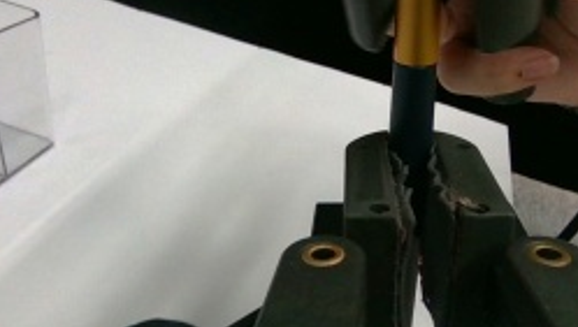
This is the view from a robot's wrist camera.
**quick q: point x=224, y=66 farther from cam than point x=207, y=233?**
yep

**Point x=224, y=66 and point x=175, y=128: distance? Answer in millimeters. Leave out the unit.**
109

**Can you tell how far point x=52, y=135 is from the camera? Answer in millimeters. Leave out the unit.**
338

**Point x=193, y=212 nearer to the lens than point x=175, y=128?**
yep

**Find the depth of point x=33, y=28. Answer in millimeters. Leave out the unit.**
291

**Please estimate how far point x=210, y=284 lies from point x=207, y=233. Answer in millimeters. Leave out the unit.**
37

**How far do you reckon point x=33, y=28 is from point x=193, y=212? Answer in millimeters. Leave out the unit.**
131

